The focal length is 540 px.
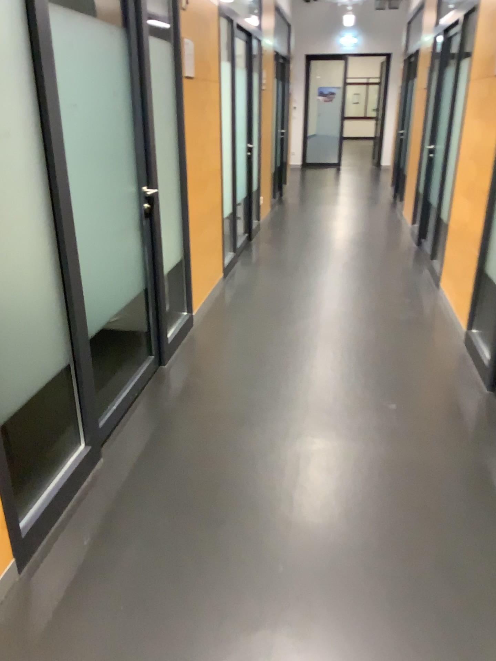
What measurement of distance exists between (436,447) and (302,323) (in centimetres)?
155

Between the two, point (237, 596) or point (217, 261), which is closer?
point (237, 596)

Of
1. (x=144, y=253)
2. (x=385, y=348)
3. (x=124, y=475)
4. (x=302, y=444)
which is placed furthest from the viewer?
(x=385, y=348)

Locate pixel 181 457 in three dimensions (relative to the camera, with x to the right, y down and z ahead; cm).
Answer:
(-29, 59, 238)

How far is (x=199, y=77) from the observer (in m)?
3.32

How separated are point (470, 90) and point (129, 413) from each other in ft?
9.90

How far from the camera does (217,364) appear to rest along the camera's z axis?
126 inches

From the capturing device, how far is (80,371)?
7.09 feet

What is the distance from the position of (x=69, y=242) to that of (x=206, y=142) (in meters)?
1.87

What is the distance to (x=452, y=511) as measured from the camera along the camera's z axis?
2.06 meters

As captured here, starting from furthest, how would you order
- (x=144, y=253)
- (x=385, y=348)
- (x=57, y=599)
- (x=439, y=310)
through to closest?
1. (x=439, y=310)
2. (x=385, y=348)
3. (x=144, y=253)
4. (x=57, y=599)

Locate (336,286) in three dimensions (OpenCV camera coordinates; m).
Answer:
(0.74, -0.31, 4.56)

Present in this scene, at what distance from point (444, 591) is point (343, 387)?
1332mm

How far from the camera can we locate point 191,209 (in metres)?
3.51

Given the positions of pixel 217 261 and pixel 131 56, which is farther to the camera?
pixel 217 261

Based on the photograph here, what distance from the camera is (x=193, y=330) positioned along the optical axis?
370 cm

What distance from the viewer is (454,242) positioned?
3939 mm

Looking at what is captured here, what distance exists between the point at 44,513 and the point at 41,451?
1.48 ft

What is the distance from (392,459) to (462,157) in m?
2.44

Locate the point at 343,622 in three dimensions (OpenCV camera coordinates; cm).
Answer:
(29, 89, 162)

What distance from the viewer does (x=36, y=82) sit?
173 centimetres

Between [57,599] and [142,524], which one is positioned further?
[142,524]

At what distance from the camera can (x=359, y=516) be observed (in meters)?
2.03
